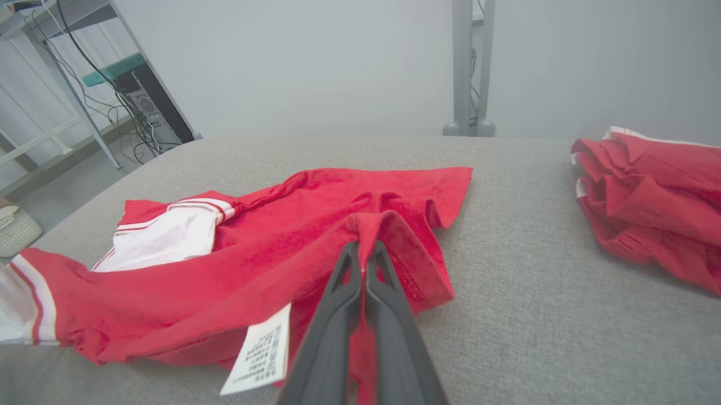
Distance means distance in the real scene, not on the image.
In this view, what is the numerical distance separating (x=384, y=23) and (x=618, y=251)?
23.49 inches

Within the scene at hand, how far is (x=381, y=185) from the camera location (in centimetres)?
28.1

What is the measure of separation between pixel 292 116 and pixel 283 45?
0.626 feet

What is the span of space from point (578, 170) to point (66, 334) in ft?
1.475

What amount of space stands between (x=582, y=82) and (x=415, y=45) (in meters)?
0.330

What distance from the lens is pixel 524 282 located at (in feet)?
0.614

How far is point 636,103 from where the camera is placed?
0.492 meters

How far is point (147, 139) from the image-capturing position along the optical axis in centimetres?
159.2

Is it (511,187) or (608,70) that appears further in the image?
(608,70)

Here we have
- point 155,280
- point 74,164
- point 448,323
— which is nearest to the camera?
point 448,323

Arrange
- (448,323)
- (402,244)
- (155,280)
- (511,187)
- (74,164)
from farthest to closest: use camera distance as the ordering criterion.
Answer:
(74,164)
(511,187)
(155,280)
(448,323)
(402,244)

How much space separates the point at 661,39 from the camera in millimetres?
418

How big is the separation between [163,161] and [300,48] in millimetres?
415

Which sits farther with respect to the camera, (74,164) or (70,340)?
(74,164)

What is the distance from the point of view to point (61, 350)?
24.4cm

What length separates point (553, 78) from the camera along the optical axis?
0.524m

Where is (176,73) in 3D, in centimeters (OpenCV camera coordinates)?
(-60.5, -50.1, 90.8)

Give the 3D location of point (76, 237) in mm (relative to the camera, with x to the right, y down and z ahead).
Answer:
(-416, 20, 398)

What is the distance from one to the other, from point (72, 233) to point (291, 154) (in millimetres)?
357

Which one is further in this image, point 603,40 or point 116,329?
point 603,40

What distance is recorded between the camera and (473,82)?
59.3 cm

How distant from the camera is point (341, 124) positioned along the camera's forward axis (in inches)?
30.92

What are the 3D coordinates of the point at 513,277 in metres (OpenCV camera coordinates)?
(0.108, 0.037, 0.192)
